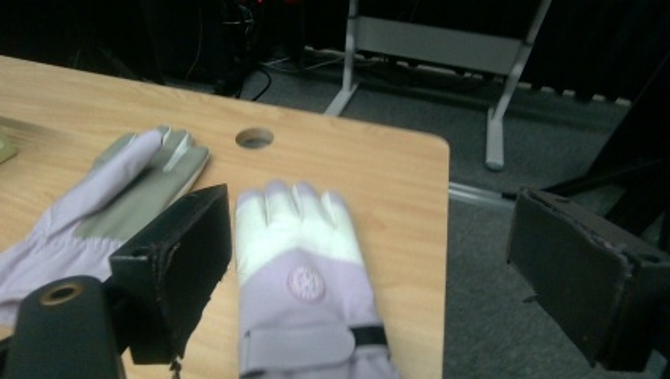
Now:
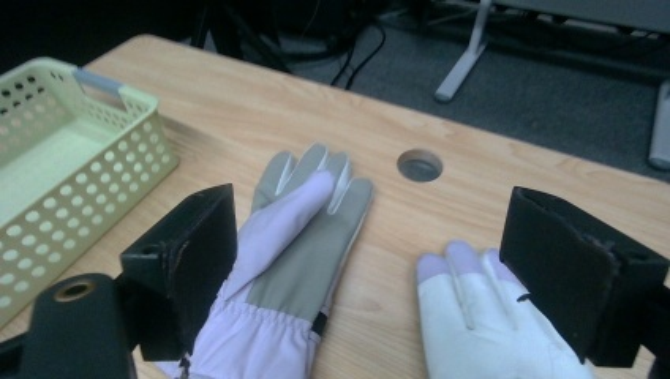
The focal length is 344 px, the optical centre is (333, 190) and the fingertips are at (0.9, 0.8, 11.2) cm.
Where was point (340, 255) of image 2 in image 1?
[170, 196]
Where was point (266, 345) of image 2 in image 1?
[85, 262]
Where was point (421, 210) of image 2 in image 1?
[251, 167]
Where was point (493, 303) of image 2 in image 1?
[289, 208]
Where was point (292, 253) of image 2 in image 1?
[124, 199]
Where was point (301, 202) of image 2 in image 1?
[129, 154]
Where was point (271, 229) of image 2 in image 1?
[97, 179]
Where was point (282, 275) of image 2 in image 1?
[112, 215]
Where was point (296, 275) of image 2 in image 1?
[124, 213]
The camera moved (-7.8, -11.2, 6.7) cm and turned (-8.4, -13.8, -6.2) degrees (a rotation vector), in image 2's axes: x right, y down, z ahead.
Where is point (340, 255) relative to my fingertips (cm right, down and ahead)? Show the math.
Same point in image 1: (170, 196)
Lens distortion: small
Without the rotation = (170, 196) rotated by (8.4, 13.8, 6.2) degrees = (264, 134)
Parallax in y = 134 - 255 = -121 px
Pixels from centre = 134 - 190 = -56 px
Depth = (focal length × move down - pixels from centre × move ahead) / parallax = (344 × (-11.2) - (-56) × 6.7) / (-121) = (-3852.8 - (-375.2)) / (-121) = -3477.6 / (-121) = 28.7 cm
Right of the camera = (x - centre x) × depth / focal length = (340 - 333) × 28.7 / 344 = 0.6 cm
Down from the camera = (y - centre y) × depth / focal length = (255 - 190) × 28.7 / 344 = 5.4 cm
From the fingertips = (right, down, depth) - fingertips = (0.6, 5.4, 28.7) - (0.9, 0.8, 11.2) = (-0.3, 4.6, 17.5) cm
Is that point where the fingertips would close? no
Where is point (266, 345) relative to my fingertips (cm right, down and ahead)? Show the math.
Same point in image 1: (85, 262)
Lens distortion: small
Without the rotation = (85, 262) rotated by (8.4, 13.8, 6.2) degrees = (194, 186)
Parallax in y = 186 - 345 = -159 px
Pixels from centre = 186 - 190 = -4 px
Depth = (focal length × move down - pixels from centre × move ahead) / parallax = (344 × (-11.2) - (-4) × 6.7) / (-159) = (-3852.8 - (-26.8)) / (-159) = -3826 / (-159) = 24.1 cm
Right of the camera = (x - centre x) × depth / focal length = (266 - 333) × 24.1 / 344 = -4.7 cm
Down from the camera = (y - centre y) × depth / focal length = (345 - 190) × 24.1 / 344 = 10.9 cm
From the fingertips = (right, down, depth) - fingertips = (-4.7, 10.9, 24.1) - (0.9, 0.8, 11.2) = (-5.6, 10.1, 12.9) cm
Is that point where the fingertips would close? no
